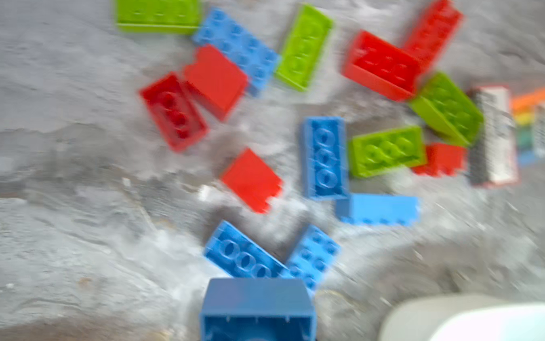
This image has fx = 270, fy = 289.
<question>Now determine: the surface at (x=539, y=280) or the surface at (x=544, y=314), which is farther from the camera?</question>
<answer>Looks like the surface at (x=539, y=280).</answer>
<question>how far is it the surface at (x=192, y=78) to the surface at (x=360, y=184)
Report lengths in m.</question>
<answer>About 0.173 metres.</answer>
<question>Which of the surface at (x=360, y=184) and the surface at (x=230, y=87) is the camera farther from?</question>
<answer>The surface at (x=360, y=184) is further.</answer>
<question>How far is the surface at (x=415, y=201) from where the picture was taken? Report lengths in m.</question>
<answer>Around 0.242 metres.</answer>
